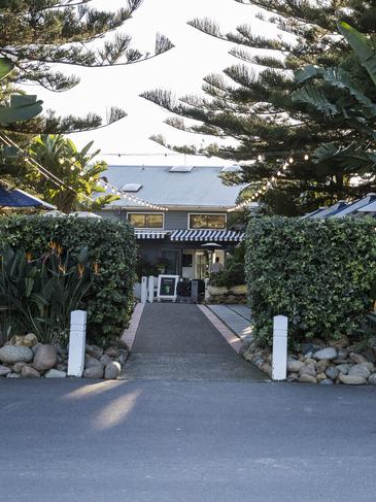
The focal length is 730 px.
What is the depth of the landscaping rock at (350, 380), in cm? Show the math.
Endpoints: (337, 379), (367, 381)
Physical span: about 35.2 cm
Span in the image = sqrt((367 - 337)^2 + (381 - 379)^2) = 30 px
Depth = focal length * physical span / span in the image = 730 * 35.2 / 30 = 856.5 cm
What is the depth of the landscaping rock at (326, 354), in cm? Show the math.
Endpoints: (313, 353), (337, 353)
Physical span: about 29.5 cm
Span in the image = 337 - 313 = 24 px
Depth = focal length * physical span / span in the image = 730 * 29.5 / 24 = 897.3 cm
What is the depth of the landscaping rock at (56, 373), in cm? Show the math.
Endpoints: (44, 374), (66, 374)
Physical span: about 25.8 cm
Span in the image = 66 - 44 = 22 px
Depth = focal length * physical span / span in the image = 730 * 25.8 / 22 = 856.1 cm
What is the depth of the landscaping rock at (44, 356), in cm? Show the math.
Endpoints: (42, 344), (42, 372)
Physical span: about 32.8 cm
Span in the image = 372 - 344 = 28 px
Depth = focal length * physical span / span in the image = 730 * 32.8 / 28 = 855.1 cm
